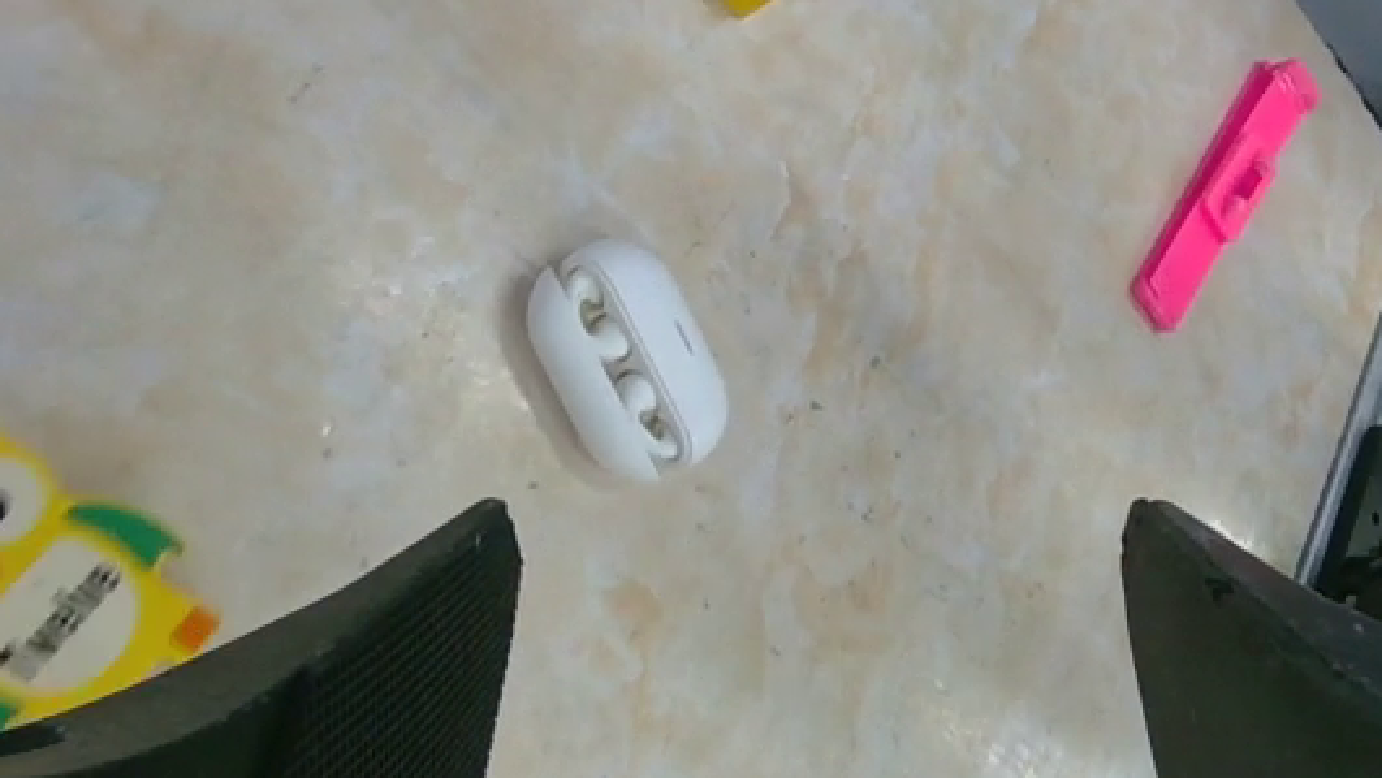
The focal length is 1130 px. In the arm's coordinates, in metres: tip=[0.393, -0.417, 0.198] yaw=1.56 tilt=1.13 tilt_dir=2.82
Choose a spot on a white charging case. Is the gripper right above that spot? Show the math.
White charging case: pixel (618, 339)
Where the gripper would land: (447, 551)
Gap right in the image ≈ 0.037 m
Gap up in the image ≈ 0.057 m
Image right, in the arm's axes = (cos(yaw), sin(yaw)) = (cos(1.56), sin(1.56)) = (0.011, 1.000)
Image up, in the arm's axes = (-sin(yaw), cos(yaw)) = (-1.000, 0.011)
Move = gap right × image right + gap up × image up = 0.037 × (0.011, 1.000) + 0.057 × (-1.000, 0.011) = (-0.057, 0.038) m
Target = tip + move = (0.393, -0.417) + (-0.057, 0.038) = (0.336, -0.379) m
Distance to move = √((-0.057)² + 0.038²) = 0.069 m
Lined up (within 0.02 m)? 0.069 ≥ 0.02, so no
